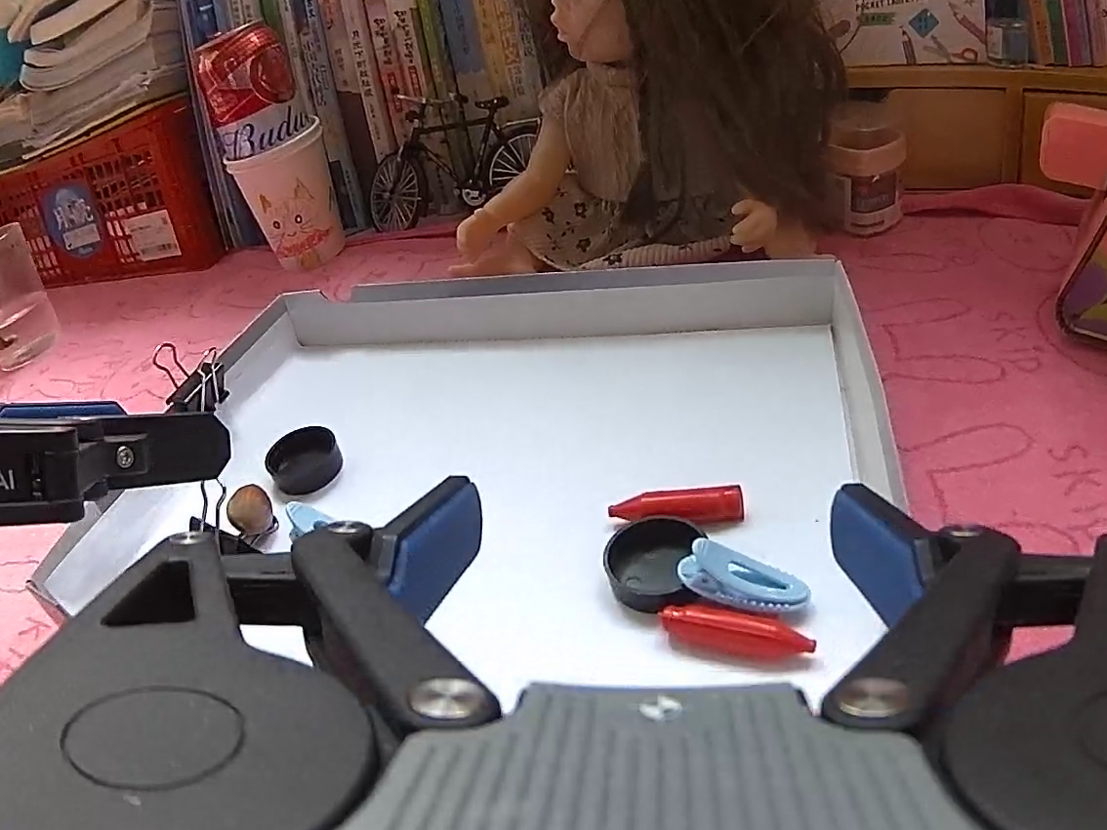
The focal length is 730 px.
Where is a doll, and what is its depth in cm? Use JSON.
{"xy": [684, 48], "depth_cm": 33.3}
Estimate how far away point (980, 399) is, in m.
0.278
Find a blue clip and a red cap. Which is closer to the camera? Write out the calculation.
Blue clip: pixel (722, 576), depth ≈ 19.9 cm
Red cap: pixel (707, 501), depth ≈ 23.5 cm
Comparison: 19.9 < 23.5
Closer: blue clip
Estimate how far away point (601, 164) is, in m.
0.408
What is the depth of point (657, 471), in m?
0.264
